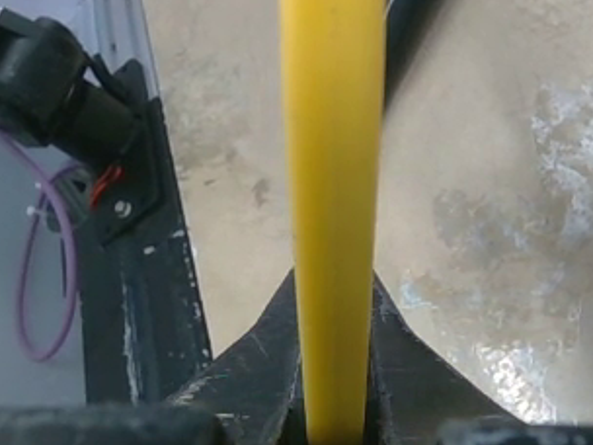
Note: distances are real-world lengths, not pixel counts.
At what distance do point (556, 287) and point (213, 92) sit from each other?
14.32 inches

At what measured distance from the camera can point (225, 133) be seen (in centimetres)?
60.5

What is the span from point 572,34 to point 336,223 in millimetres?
412

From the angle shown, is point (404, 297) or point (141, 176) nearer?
point (404, 297)

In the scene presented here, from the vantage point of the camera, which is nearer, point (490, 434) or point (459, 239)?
point (490, 434)

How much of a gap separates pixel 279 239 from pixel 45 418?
480mm

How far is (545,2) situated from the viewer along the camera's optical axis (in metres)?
0.456

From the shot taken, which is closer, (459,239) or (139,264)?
(459,239)

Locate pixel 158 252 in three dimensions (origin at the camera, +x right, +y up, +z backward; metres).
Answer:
(-0.103, -0.022, -0.587)

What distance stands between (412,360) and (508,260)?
316mm

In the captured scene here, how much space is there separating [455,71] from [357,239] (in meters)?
0.432

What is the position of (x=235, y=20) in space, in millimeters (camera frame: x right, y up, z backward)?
(-53, 177, -671)

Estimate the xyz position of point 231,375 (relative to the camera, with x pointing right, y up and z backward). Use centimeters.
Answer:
(-0.8, -1.8, -9.1)

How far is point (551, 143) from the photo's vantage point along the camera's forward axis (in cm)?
41.1

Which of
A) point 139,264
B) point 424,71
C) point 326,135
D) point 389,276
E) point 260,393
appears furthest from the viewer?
point 139,264

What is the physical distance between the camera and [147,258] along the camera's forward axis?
1.941 ft

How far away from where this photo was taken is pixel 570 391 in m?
0.347

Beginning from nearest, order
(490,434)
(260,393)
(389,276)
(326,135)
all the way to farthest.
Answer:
(490,434) < (326,135) < (260,393) < (389,276)

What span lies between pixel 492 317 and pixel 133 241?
1.052ft

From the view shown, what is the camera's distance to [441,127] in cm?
46.5

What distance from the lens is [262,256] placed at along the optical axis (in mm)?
517

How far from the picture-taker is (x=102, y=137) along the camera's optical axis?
2.107 ft

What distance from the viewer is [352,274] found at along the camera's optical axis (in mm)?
71
